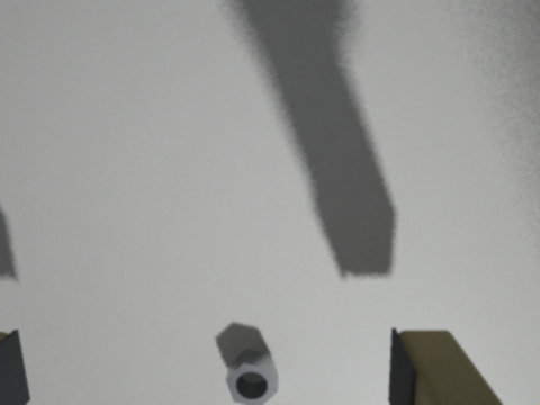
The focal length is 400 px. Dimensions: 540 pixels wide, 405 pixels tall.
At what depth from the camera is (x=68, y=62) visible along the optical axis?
9.9 cm

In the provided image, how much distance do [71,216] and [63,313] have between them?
2.9 centimetres

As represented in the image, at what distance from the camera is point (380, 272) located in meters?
0.108

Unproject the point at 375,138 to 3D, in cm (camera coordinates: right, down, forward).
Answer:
(2.6, -1.6, 9.9)

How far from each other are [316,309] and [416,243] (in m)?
0.033

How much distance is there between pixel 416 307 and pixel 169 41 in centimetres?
9.4

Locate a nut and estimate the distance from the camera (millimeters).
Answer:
(248, 388), 116 millimeters

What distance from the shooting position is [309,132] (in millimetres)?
100

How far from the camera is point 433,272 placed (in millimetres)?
107

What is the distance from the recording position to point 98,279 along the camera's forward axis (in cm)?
11.3

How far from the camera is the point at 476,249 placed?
105 millimetres

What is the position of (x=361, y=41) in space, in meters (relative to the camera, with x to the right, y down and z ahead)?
(0.022, -0.038, 0.094)

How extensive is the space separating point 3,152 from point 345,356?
107mm

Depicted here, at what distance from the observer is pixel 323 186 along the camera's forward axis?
0.103 m

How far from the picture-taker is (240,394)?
11.2cm

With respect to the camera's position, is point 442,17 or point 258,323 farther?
point 258,323

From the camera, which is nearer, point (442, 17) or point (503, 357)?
point (442, 17)
